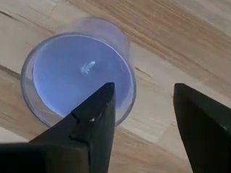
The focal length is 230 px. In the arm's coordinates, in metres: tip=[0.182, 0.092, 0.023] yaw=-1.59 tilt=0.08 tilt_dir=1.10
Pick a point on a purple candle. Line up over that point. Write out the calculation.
Purple candle: at (77, 72)
Going straight down, the gripper lands at: (148, 62)
Error right in the image: about -0.037 m
Error up in the image: about 0.005 m (measured parallel to the ground, though from here the point appears below the landing spot)
Image right, in the arm's axes = (cos(yaw), sin(yaw)) = (cos(-1.59), sin(-1.59)) = (-0.019, -1.000)
Image up, in the arm's axes = (-sin(yaw), cos(yaw)) = (1.000, -0.019)
Move = error right * image right + error up * image up = -0.037 * (-0.019, -1.000) + 0.005 * (1.000, -0.019) = (0.006, 0.037) m
Goal = tip + move = (0.182, 0.092) + (0.006, 0.037) = (0.188, 0.129) m
Length of the move = sqrt(0.006^2 + 0.037^2) = 0.037 m
Lined up already (within 0.02 m)? 0.037 >= 0.02, so no
